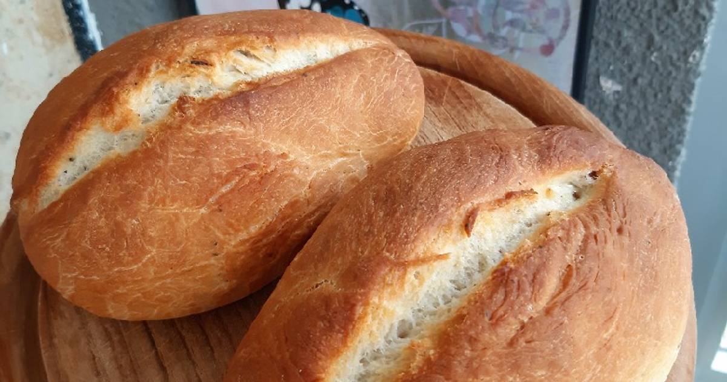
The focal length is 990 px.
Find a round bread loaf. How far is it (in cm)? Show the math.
Pixel: (204, 156)
Endpoints: (24, 247), (404, 54)
Size in pixels = √((404 − 24)² + (247 − 54)²) = 426 px
Real size ≈ 19.0 cm
Depth = focal length × real size ÷ size in pixels = 990 × 19.0 ÷ 426 = 44.2 cm
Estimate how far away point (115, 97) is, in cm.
43.5
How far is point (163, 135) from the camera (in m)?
0.429
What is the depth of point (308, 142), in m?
0.445
